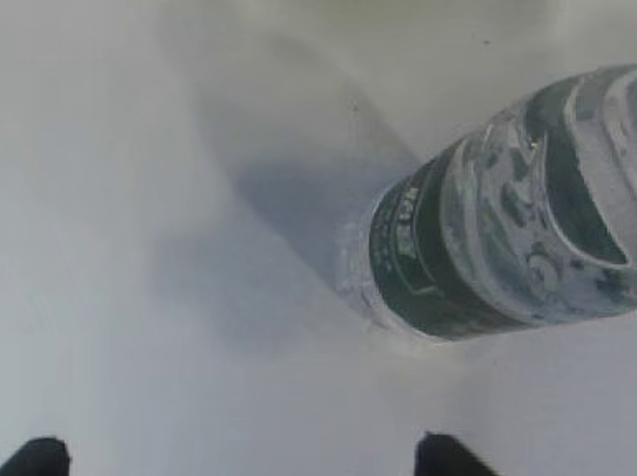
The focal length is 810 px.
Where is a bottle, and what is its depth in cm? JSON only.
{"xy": [603, 192], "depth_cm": 17.0}
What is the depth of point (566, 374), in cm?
31.0
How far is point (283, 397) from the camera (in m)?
0.29
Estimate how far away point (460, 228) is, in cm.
21.0
